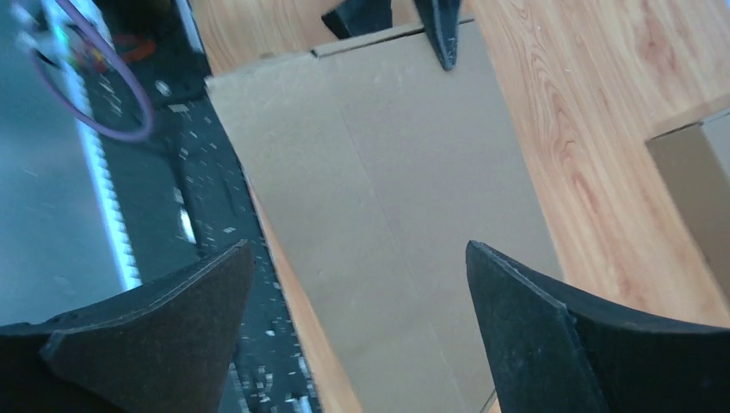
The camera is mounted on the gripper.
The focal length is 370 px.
- Depth reading at point (256, 21)?
a) 178 mm b) 401 mm c) 119 mm d) 267 mm
- b)
- Estimate how far from the lens point (414, 102) is.
a) 119 mm b) 985 mm c) 487 mm d) 241 mm
- d)
- Check which of point (424, 48) and point (658, 76) is farther from the camera.
a) point (658, 76) b) point (424, 48)
- a)
- Guess how far point (71, 392) is from the lens.
a) 7 mm b) 58 mm c) 14 mm d) 29 mm
- b)
